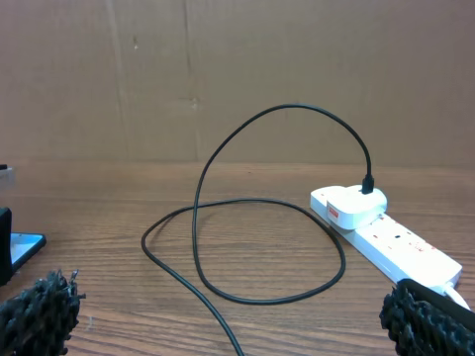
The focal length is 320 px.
Prompt: how far do I still have to push forward to be even with the socket at (x=390, y=237)
(Unit: meters) Answer in JSON.
Response: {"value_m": 0.23}

Prompt: Left or right: which way must the jaws travel to line up with the socket at (x=390, y=237)? Answer in JSON.
Response: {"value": "right"}

